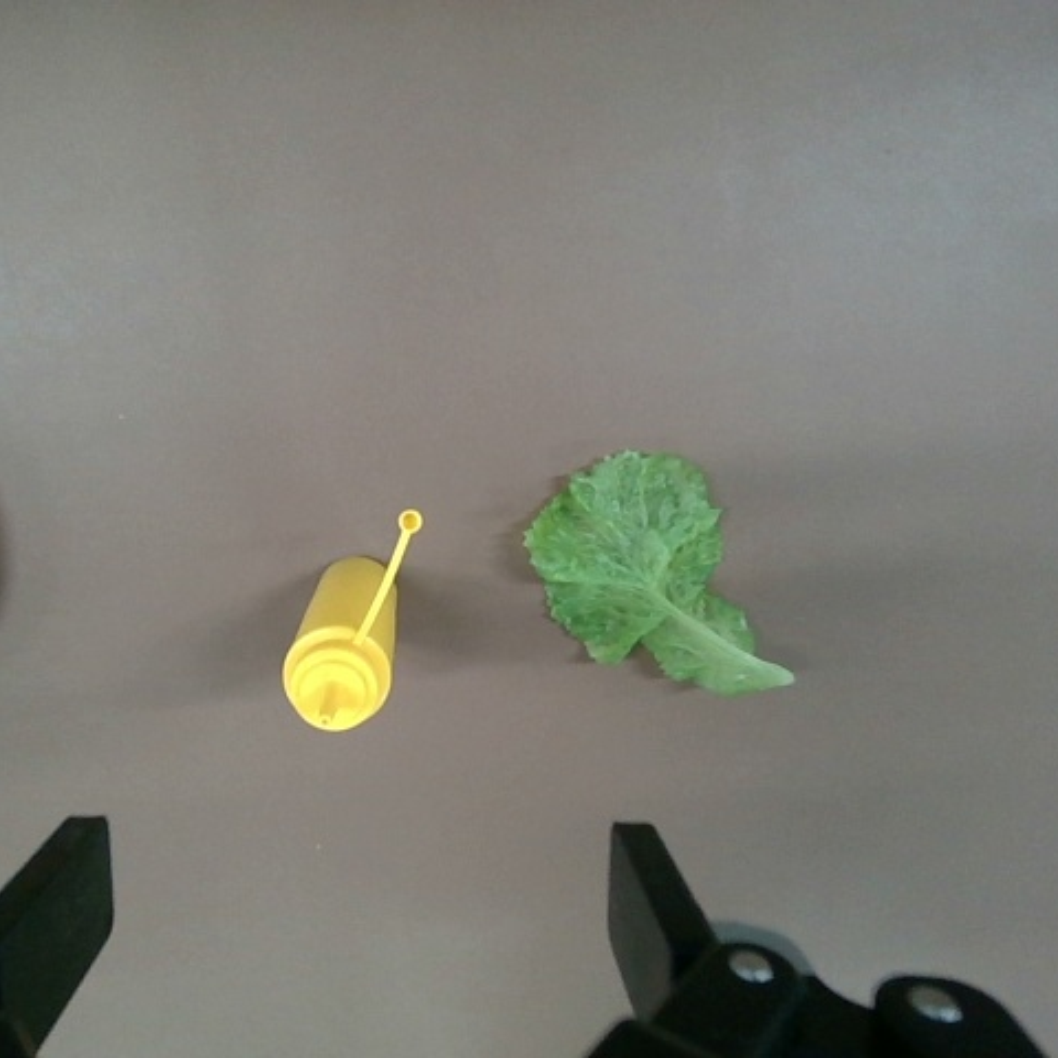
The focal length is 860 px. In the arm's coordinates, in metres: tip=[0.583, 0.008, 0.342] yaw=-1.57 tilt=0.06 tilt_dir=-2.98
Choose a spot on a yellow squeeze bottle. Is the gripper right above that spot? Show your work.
Yellow squeeze bottle: pixel (338, 671)
Spot straight below the gripper: (389, 586)
Offset right in the picture ≈ -0.022 m
Offset up in the picture ≈ -0.032 m
Picture right, in the arm's axes = (cos(yaw), sin(yaw)) = (cos(-1.57), sin(-1.57)) = (0.001, -1.000)
Picture up, in the arm's axes = (-sin(yaw), cos(yaw)) = (1.000, 0.001)
Move = offset right * picture right + offset up * picture up = -0.022 * (0.001, -1.000) + (-0.032) * (1.000, 0.001) = (-0.032, 0.022) m
Target = tip + move = (0.583, 0.008) + (-0.032, 0.022) = (0.551, 0.030) m
Distance to move = sqrt((-0.032)^2 + 0.022^2) = 0.039 m
Lined up (within 0.02 m)? 0.039 >= 0.02, so no
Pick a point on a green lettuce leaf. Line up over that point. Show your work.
Green lettuce leaf: pixel (627, 545)
Spot straight below the gripper: (389, 586)
Offset right in the picture ≈ 0.133 m
Offset up in the picture ≈ -0.007 m, ignoring height (the point only appears above the landing spot because of the viewpoint)
Picture right, in the arm's axes = (cos(yaw), sin(yaw)) = (cos(-1.57), sin(-1.57)) = (0.001, -1.000)
Picture up, in the arm's axes = (-sin(yaw), cos(yaw)) = (1.000, 0.001)
Move = offset right * picture right + offset up * picture up = 0.133 * (0.001, -1.000) + (-0.007) * (1.000, 0.001) = (-0.007, -0.133) m
Target = tip + move = (0.583, 0.008) + (-0.007, -0.133) = (0.576, -0.125) m
Distance to move = sqrt((-0.007)^2 + (-0.133)^2) = 0.133 m
Already lined up (within 0.02 m)? 0.133 >= 0.02, so no
